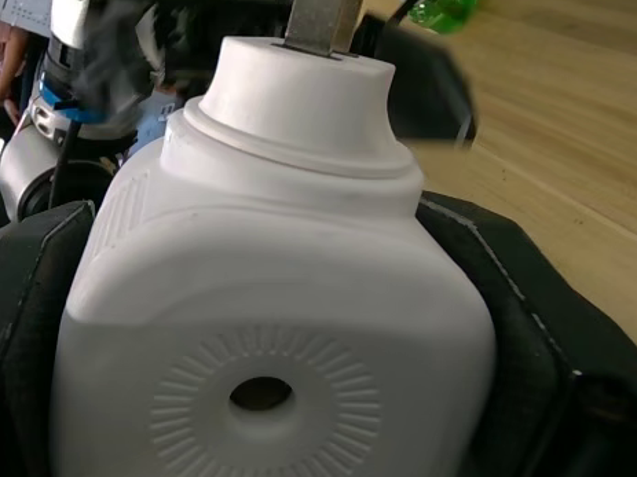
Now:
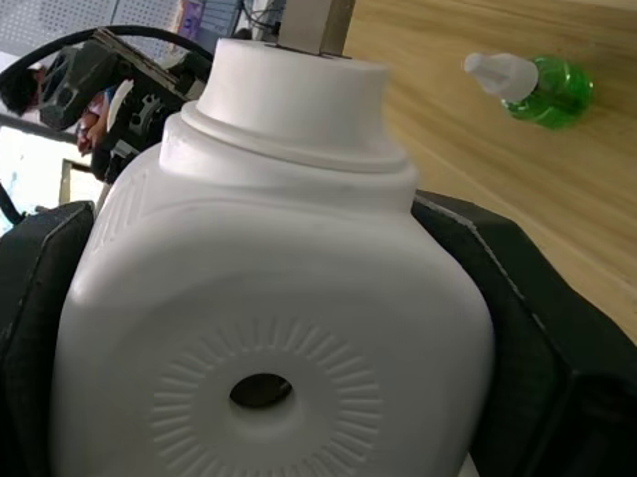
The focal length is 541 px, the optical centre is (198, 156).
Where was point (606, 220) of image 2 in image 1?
[484, 107]
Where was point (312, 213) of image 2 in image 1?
moved
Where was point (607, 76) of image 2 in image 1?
out of view
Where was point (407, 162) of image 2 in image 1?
on the gripper
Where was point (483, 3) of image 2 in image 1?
out of view
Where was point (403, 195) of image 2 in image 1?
on the gripper
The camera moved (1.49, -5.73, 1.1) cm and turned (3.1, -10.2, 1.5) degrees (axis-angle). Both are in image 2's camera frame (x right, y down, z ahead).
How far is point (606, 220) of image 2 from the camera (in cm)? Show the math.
Same point in image 1: (484, 107)
Lens distortion: small
Without the rotation = (484, 107) rotated by (-3.1, 10.2, -1.5) degrees = (619, 123)
Parallax in y = 123 - 220 = -97 px
Pixels from centre = 123 - 156 = -33 px
Depth = (focal length * move down - pixels from centre * move ahead) / parallax = (541 * (-5.73) - (-33) * 1.1) / (-97) = (-3099.93 - (-36.3)) / (-97) = -3063.63 / (-97) = 31.6 cm
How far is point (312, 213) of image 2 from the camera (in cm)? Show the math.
Same point in image 1: it moved, so can't triangulate
Depth ~ 6.6 cm
